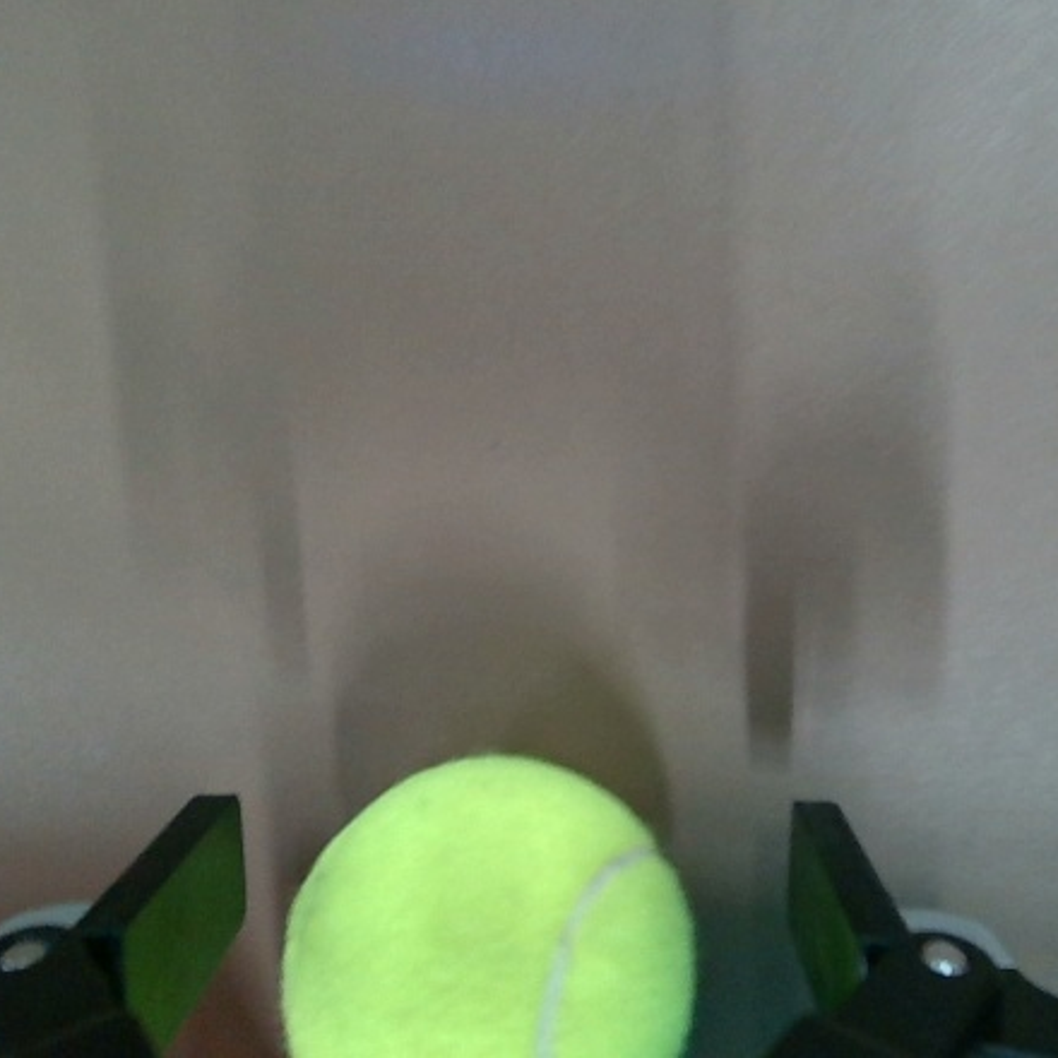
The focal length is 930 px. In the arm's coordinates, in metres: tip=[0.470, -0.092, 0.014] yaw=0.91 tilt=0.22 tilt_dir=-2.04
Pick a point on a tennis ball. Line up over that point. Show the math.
Tennis ball: pixel (494, 914)
Where the gripper would land: (526, 823)
Offset right in the image ≈ 0.002 m
Offset up in the image ≈ -0.001 m
Image right, in the arm's axes = (cos(yaw), sin(yaw)) = (cos(0.91), sin(0.91)) = (0.614, 0.790)
Image up, in the arm's axes = (-sin(yaw), cos(yaw)) = (-0.790, 0.614)
Move = offset right × image right + offset up × image up = 0.002 × (0.614, 0.790) + (-0.001) × (-0.790, 0.614) = (0.002, 0.001) m
Goal = tip + move = (0.470, -0.092) + (0.002, 0.001) = (0.472, -0.091) m
Length of the move = √(0.002² + 0.001²) = 0.002 m
Lined up before the move (within 0.02 m)? 0.002 < 0.02, so yes
